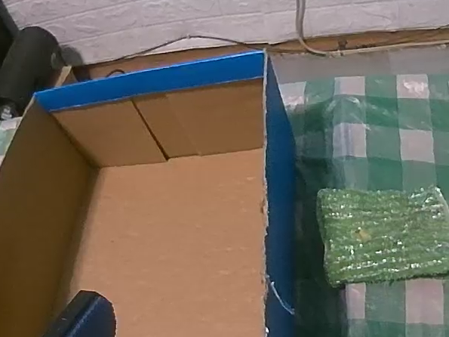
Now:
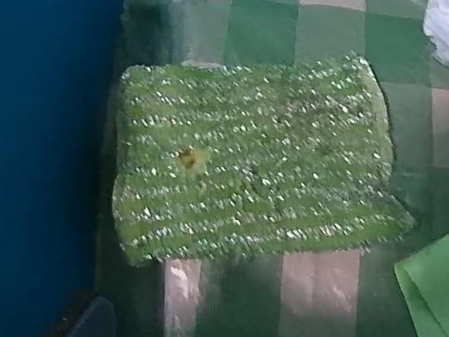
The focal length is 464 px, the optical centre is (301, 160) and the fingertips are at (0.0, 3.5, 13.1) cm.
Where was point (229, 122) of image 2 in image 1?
[378, 217]
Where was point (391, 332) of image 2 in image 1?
out of view
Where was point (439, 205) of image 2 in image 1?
out of view
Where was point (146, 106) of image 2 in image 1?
[335, 209]
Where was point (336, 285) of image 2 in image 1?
[432, 296]
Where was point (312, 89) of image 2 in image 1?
[414, 202]
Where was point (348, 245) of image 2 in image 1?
[439, 271]
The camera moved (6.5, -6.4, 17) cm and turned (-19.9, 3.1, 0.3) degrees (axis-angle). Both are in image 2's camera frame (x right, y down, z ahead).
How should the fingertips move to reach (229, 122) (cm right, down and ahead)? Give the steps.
In image 1: (378, 217)
Lens distortion: small
Corrected for the turn = (378, 217) rotated by (19.9, -3.1, -0.3) degrees = (353, 54)
Parallax in x = 353 - 229 = 124 px
Pixels from centre = 353 - 301 = 52 px
Depth = (focal length * move right - pixels from centre * move ahead) / parallax = (464 * 6.5 - 52 * 17) / 124 = (3016 - 884) / 124 = 2132 / 124 = 17.2 cm
Right of the camera = (x - centre x) * depth / focal length = (229 - 301) * 17.2 / 464 = -2.7 cm
Down from the camera = (y - centre y) * depth / focal length = (122 - 160) * 17.2 / 464 = -1.4 cm
From the fingertips = (right, down, depth) - fingertips = (-2.7, -1.4, 17.2) - (0.0, 3.5, 13.1) = (-2.7, -4.9, 4.1) cm
Between the fingers? no
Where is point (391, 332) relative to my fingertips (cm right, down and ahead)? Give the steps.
In image 1: out of view, so can't triangulate
Estimated depth ~ 16.7 cm
Right of the camera ~ 3.4 cm
Down from the camera ~ 6.6 cm
From the fingertips = (right, down, depth) - fingertips = (3.4, 6.6, 16.7) - (0.0, 3.5, 13.1) = (3.4, 3.1, 3.6) cm
Between the fingers? no
